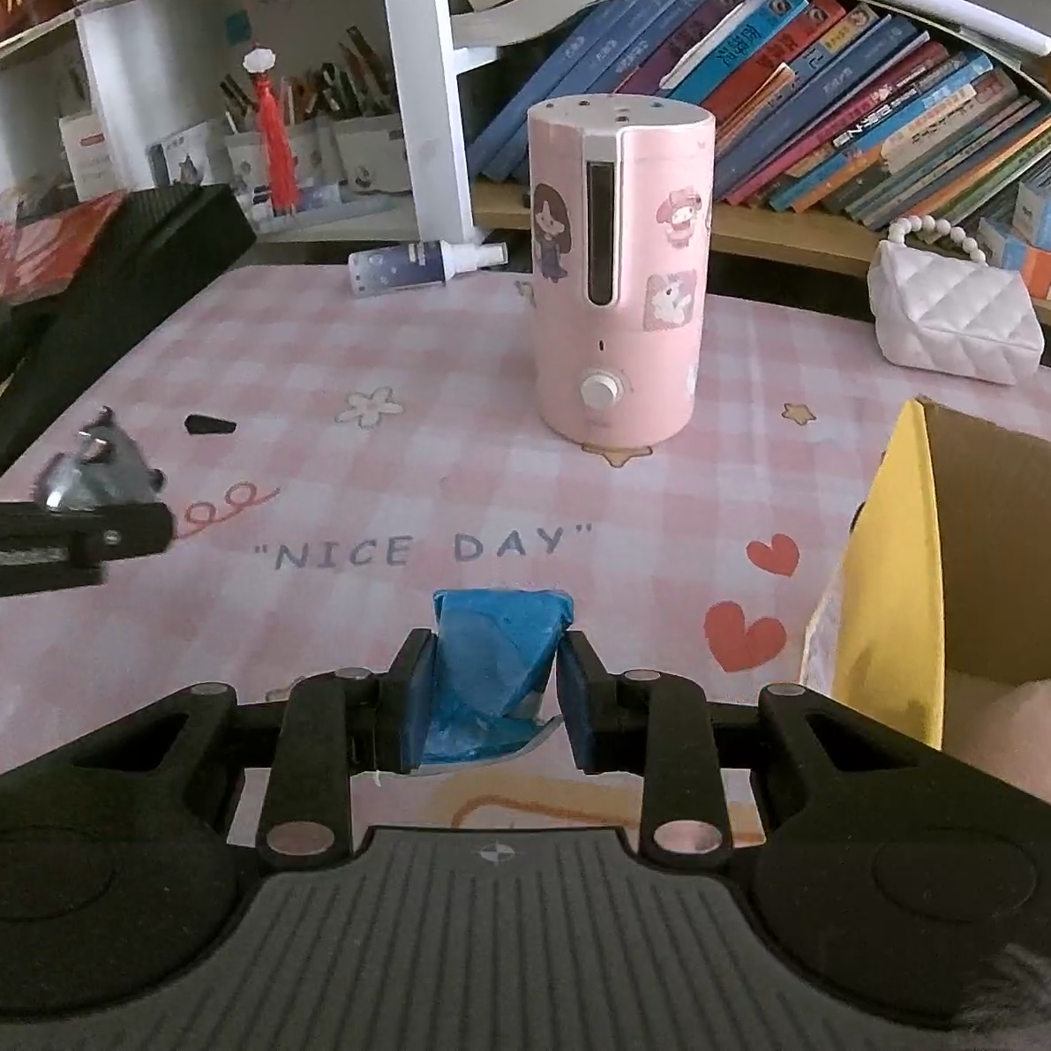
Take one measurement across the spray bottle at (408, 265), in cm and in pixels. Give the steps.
True span: about 11.9 cm
Opposite edges: (349, 276), (507, 249)
Span in pixels = sqrt((507 - 349)^2 + (276 - 249)^2) = 160 px
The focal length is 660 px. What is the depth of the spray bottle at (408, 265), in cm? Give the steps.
Distance = focal length * true span / span in pixels = 660 * 11.9 / 160 = 49.1 cm
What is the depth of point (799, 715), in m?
0.078
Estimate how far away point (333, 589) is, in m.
0.279
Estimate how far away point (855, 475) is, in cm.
30.5
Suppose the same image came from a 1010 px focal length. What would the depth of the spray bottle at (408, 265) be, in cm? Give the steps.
Distance = focal length * true span / span in pixels = 1010 * 11.9 / 160 = 75.1 cm
